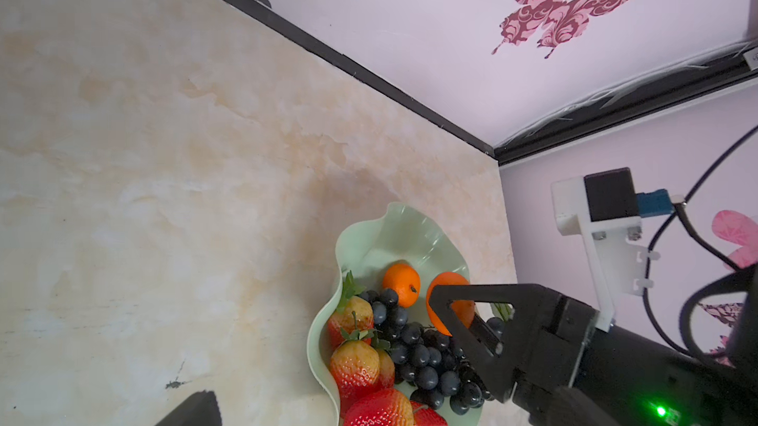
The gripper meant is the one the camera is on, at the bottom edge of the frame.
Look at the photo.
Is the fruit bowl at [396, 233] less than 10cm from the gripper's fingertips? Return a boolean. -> False
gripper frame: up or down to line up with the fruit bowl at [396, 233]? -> Down
